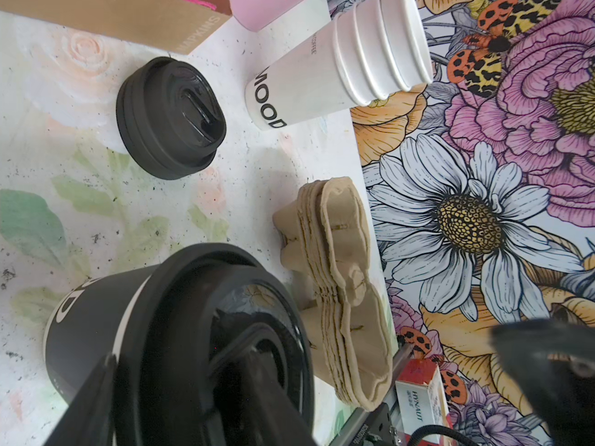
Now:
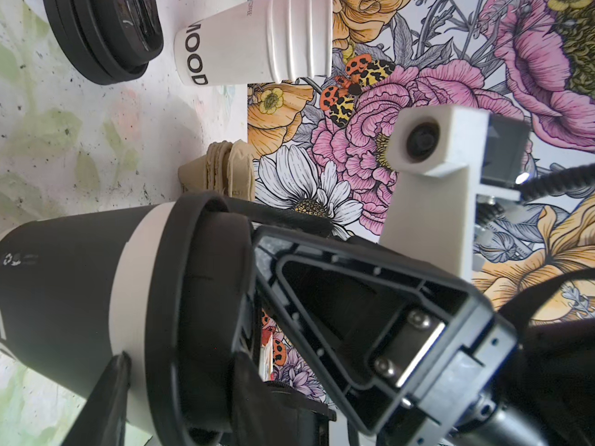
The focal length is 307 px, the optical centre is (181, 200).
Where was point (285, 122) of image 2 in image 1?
[404, 110]
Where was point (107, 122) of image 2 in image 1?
[190, 208]
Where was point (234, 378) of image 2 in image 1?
on the gripper
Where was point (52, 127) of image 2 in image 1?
[144, 235]
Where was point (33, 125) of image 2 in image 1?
[130, 240]
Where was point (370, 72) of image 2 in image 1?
[520, 16]
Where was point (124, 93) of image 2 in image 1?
[203, 173]
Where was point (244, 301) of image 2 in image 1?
moved
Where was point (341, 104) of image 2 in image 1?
[482, 68]
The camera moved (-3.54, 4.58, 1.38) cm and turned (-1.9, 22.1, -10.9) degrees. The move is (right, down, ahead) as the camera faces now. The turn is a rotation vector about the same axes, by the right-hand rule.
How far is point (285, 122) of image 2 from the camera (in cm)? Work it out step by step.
Match in image 1: (404, 110)
Lens distortion: small
With the camera's turn undone = (404, 110) rotated by (1.9, -22.1, 10.9) degrees = (269, 142)
Parallax in y = 142 - 122 = 20 px
Pixels from centre = 142 - 200 = -58 px
Depth = (focal length · move down - pixels from centre · move ahead) / parallax = (307 · 4.58 - (-58) · 1.38) / 20 = (1406.06 - (-80.04)) / 20 = 1486.1 / 20 = 74.3 cm
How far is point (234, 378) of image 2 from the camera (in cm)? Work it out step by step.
Match in image 1: it moves with the camera, so can't triangulate
Depth ≈ 8.2 cm
